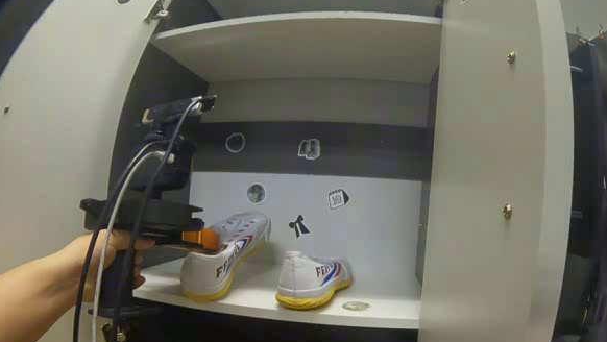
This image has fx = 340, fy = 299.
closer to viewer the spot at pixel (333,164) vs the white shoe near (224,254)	The white shoe near (224,254)
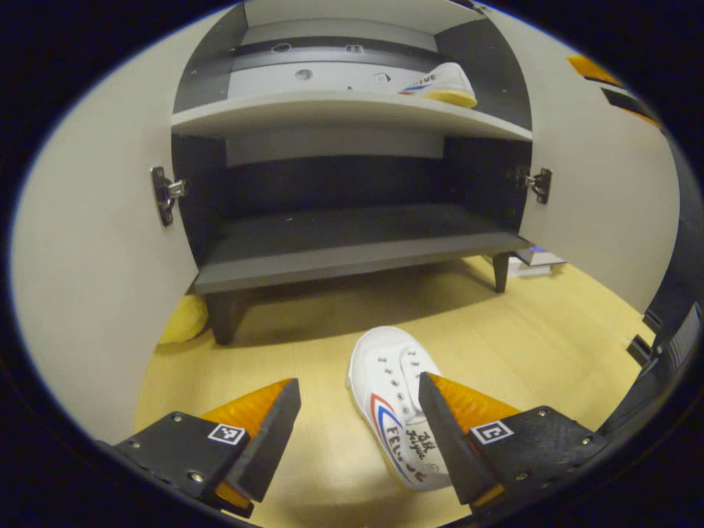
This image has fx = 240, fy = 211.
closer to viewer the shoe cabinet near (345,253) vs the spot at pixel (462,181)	The shoe cabinet near (345,253)
